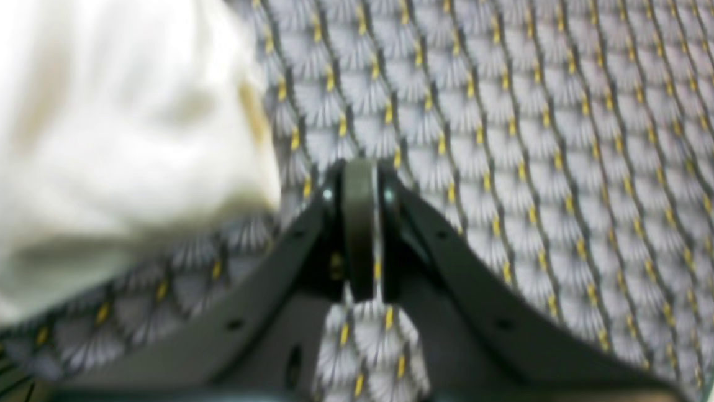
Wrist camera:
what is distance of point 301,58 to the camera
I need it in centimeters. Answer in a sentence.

The camera sees point 301,58 at a depth of 19.6 centimeters.

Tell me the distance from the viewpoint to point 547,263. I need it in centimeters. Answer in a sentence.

From where the picture was taken, point 547,263 is about 21.1 centimeters away.

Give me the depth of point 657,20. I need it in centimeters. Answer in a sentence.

Point 657,20 sits 23.4 centimeters from the camera.

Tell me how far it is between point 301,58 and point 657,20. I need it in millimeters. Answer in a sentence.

A straight line from point 301,58 to point 657,20 would be 255 millimeters long.

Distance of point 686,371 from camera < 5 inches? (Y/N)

N.

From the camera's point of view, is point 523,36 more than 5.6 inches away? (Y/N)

Y.

